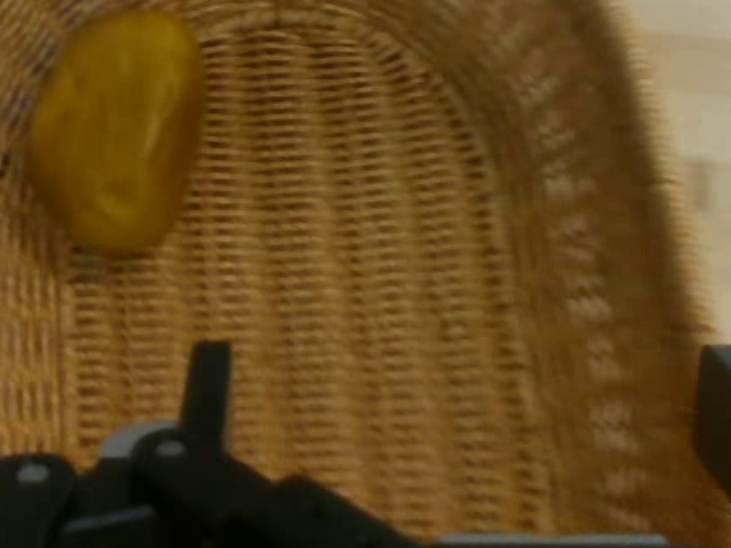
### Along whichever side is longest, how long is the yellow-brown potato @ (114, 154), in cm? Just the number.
9.0

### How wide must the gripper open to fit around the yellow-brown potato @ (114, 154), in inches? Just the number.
2.4

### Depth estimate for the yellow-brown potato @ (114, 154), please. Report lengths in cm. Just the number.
36.3

